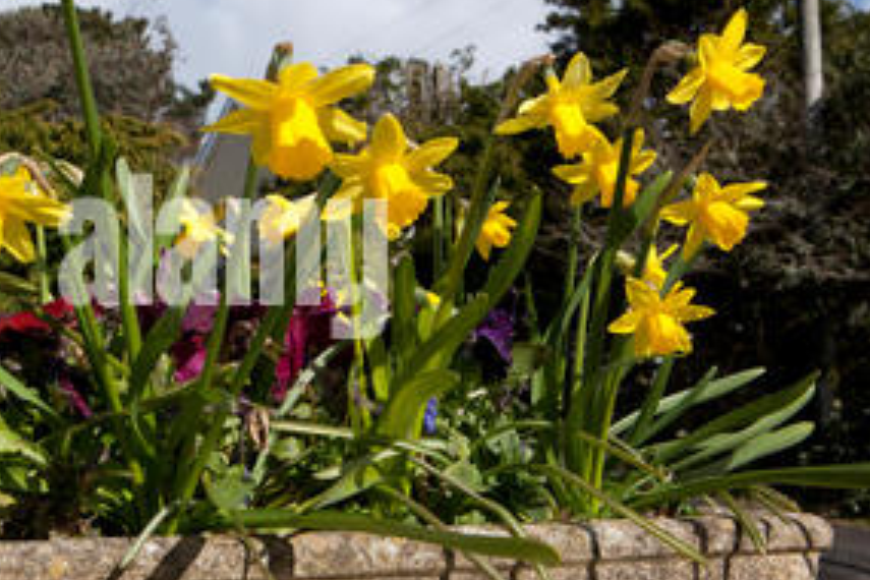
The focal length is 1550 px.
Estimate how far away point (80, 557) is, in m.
0.60
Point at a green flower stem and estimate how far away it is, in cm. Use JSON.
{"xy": [96, 141], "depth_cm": 63.1}
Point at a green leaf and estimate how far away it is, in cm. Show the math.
Position in the image: (398, 529)
Edges: (233, 514), (560, 557)
Size in the image = √((560 - 233)² + (557 - 514)²) = 330 px
True size ≈ 12.5 cm
Depth = focal length · true size / size in the image = 1550 · 12.5 / 330 = 58.7 cm
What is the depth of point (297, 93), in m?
0.60
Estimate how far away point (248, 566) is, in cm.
62.3
